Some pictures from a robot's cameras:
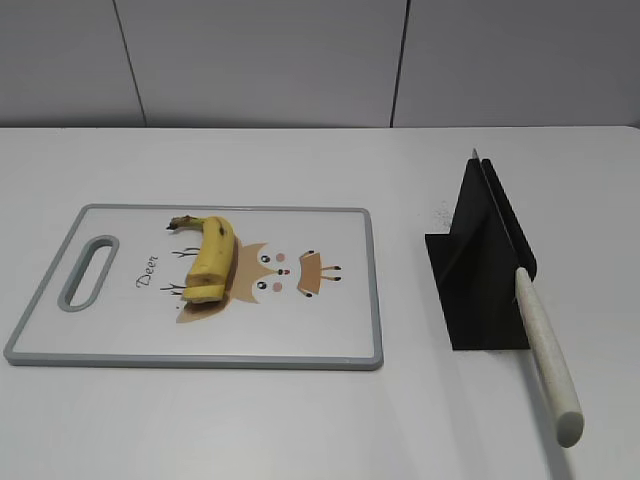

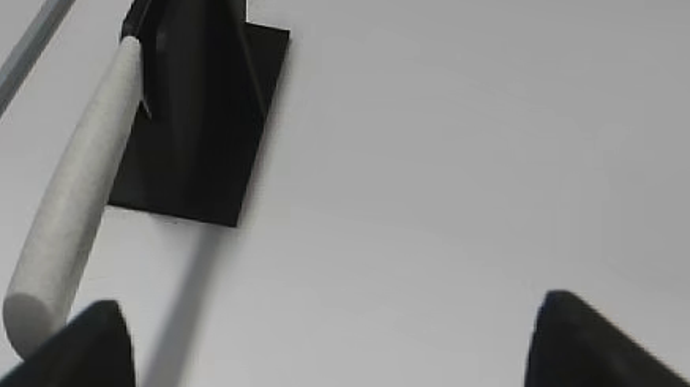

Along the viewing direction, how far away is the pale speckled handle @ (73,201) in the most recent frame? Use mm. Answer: Close to 274 mm.
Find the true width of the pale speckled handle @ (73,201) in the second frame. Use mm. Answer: 21 mm, roughly.
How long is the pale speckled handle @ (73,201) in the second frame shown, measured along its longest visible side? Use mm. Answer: About 134 mm, I think.
